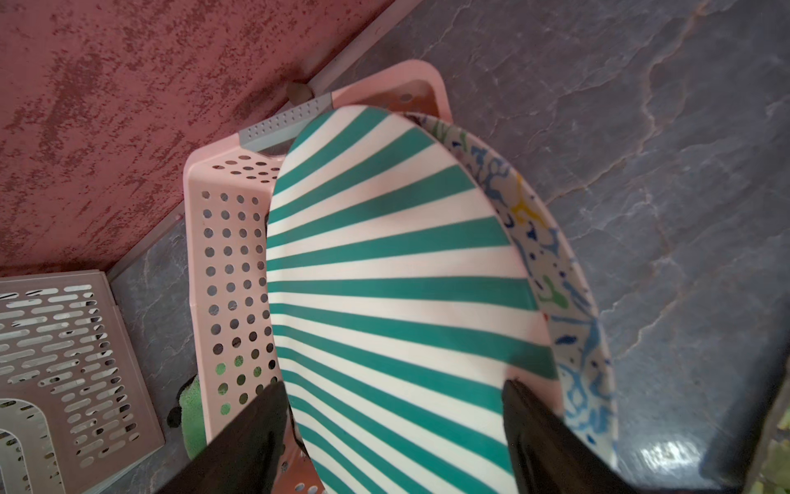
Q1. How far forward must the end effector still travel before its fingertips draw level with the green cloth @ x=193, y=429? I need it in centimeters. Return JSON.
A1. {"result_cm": 11.0}

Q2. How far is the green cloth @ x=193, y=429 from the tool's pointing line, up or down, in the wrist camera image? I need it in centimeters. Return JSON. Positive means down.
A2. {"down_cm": 20.1}

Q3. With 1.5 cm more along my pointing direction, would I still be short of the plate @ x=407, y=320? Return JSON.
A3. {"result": true}

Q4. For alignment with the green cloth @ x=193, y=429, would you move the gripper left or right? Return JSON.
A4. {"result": "left"}

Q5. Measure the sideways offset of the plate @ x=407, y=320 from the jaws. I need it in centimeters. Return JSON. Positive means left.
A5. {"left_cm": -0.7}

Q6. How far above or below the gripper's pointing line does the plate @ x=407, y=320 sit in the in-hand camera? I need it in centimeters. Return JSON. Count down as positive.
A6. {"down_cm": -0.1}

